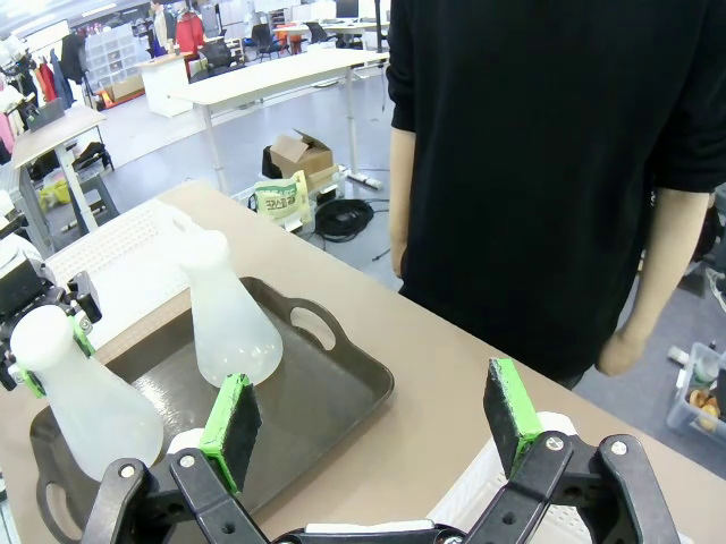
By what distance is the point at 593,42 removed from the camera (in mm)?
286

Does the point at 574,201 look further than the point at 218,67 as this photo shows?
No

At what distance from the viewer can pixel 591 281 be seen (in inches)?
17.04

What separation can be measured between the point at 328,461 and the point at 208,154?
3515 mm

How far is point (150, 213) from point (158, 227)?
0.03 metres

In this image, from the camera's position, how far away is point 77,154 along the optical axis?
10.743 feet

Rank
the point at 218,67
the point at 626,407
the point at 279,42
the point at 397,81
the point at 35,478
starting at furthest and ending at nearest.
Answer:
the point at 279,42 > the point at 218,67 > the point at 626,407 > the point at 397,81 > the point at 35,478

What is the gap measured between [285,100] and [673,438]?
4951 millimetres

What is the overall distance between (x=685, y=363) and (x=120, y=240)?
1.87 m

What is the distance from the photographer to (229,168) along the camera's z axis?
3.13 metres

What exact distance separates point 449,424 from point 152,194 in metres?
3.08

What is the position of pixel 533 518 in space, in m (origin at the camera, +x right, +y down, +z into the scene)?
(0.035, 0.049, 0.071)

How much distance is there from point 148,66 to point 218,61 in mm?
974

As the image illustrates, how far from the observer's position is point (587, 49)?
0.29 metres

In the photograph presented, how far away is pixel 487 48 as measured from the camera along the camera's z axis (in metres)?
0.35

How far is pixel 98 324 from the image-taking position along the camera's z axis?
53.4cm

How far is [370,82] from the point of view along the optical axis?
498.8 centimetres

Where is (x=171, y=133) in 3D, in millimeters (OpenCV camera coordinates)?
(-2111, -1636, 3982)

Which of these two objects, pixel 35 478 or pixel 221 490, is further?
pixel 35 478

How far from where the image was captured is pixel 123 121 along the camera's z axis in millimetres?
4803

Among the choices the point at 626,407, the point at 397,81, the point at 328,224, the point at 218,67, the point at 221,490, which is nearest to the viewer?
the point at 221,490

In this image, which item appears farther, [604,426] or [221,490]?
[604,426]

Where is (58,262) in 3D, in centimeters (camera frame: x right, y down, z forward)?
(-52.5, -3.4, 56.8)
